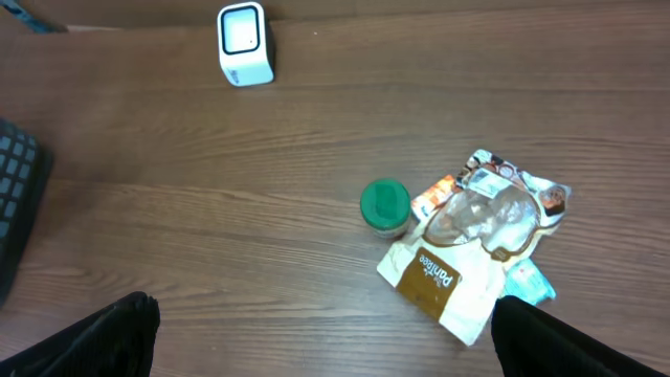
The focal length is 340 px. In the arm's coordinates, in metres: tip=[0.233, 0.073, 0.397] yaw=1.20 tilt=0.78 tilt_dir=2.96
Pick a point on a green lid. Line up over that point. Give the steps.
Green lid: pixel (384, 198)
Spot straight below the gripper: (384, 307)
Offset right in the picture ≈ 0.008 m
Offset up in the picture ≈ 0.134 m
Picture right, in the arm's axes = (cos(yaw), sin(yaw)) = (cos(1.20), sin(1.20)) = (0.362, 0.932)
Picture up, in the arm's axes = (-sin(yaw), cos(yaw)) = (-0.932, 0.362)
Move = offset right × picture right + offset up × picture up = 0.008 × (0.362, 0.932) + 0.134 × (-0.932, 0.362) = (-0.122, 0.056) m
Target = tip + move = (0.233, 0.073) + (-0.122, 0.056) = (0.111, 0.129) m
Distance to move = √((-0.122)² + 0.056²) = 0.134 m
Lined up before the move (within 0.02 m)? 0.134 ≥ 0.02, so no
